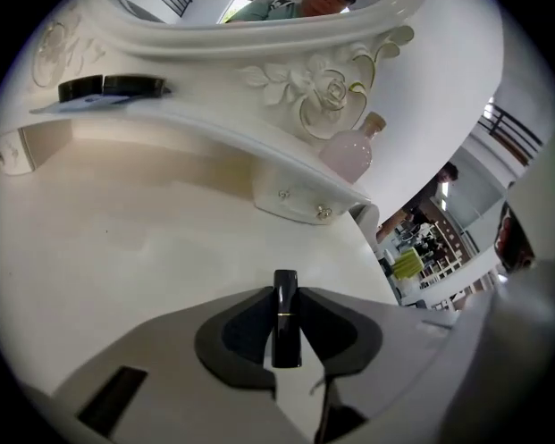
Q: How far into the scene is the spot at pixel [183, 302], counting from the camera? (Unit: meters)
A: Approximately 0.083 meters
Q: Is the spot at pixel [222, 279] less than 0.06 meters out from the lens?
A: No
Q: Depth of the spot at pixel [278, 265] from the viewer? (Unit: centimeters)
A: Approximately 14.9 centimeters
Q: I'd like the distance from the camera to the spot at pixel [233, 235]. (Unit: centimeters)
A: Approximately 14.6 centimeters
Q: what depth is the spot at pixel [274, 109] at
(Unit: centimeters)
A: Approximately 17.6 centimeters
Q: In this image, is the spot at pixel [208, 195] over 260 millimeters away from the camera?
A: No
